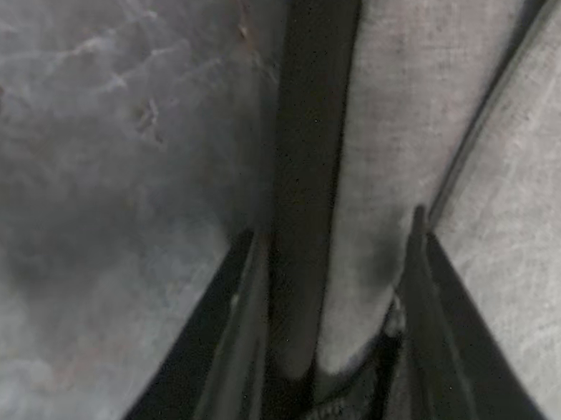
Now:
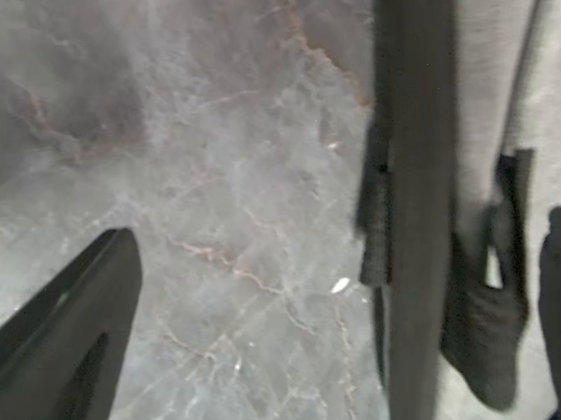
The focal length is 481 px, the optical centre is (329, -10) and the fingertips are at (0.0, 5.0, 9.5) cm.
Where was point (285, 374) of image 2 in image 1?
out of view
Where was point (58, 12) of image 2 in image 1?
[29, 225]
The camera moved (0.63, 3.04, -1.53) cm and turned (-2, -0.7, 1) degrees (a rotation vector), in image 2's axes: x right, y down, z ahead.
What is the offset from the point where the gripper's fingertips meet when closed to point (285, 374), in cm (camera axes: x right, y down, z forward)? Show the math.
Same point in image 1: out of view, so can't triangulate
Estimated depth ≈ 15.9 cm
Right of the camera ≈ -1.4 cm
Down from the camera ≈ 12.0 cm
From the fingertips = (right, down, depth) - fingertips = (-1.4, 12.0, 15.9) - (0.0, 5.0, 9.5) = (-1.4, 7.0, 6.4) cm
Between the fingers? no
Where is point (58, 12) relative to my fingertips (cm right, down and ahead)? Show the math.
Same point in image 1: (29, 225)
Lens distortion: small
Corrected for the turn = (29, 225) rotated by (2, 0.7, -1) degrees = (46, 208)
Shift in y = 208 - 12 = 196 px
Pixels from centre = 208 - (-10) = 218 px
Depth = (focal length * move down - pixels from centre * move ahead) / shift = (481 * 3.04 - 218 * (-1.53)) / 196 = (1462.24 - (-333.54)) / 196 = 1795.78 / 196 = 9.2 cm
Right of the camera = (x - centre x) * depth / focal length = (58 - 329) * 9.2 / 481 = -5.2 cm
Down from the camera = (y - centre y) * depth / focal length = (12 - (-10)) * 9.2 / 481 = 0.4 cm
From the fingertips = (right, down, depth) - fingertips = (-5.2, 0.4, 9.2) - (0.0, 5.0, 9.5) = (-5.2, -4.6, -0.3) cm
Between the fingers? no
